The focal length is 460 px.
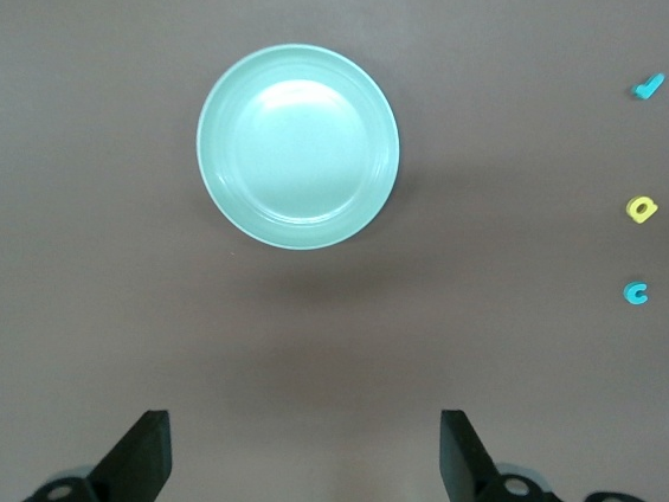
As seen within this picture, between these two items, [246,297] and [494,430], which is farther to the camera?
[494,430]

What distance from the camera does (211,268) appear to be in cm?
51.2

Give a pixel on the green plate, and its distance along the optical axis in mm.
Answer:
(298, 147), 463 mm

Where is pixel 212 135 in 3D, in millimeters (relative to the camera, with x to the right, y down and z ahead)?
(-120, -114, 451)

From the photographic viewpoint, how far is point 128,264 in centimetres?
51.4

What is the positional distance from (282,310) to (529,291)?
27.9cm

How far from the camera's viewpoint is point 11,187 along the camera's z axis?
0.489 meters

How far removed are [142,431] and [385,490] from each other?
1.810 ft

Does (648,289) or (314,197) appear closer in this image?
(314,197)

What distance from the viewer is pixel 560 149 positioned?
464mm

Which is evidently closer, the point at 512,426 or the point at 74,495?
the point at 74,495

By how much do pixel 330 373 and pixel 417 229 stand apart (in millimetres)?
202

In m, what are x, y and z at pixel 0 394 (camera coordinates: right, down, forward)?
(-0.417, 0.180, 0.571)

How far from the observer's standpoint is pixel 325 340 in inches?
21.10

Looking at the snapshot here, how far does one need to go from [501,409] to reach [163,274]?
17.01 inches

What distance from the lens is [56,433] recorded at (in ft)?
1.927

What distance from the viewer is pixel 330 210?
0.481 m

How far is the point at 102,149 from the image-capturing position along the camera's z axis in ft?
1.559
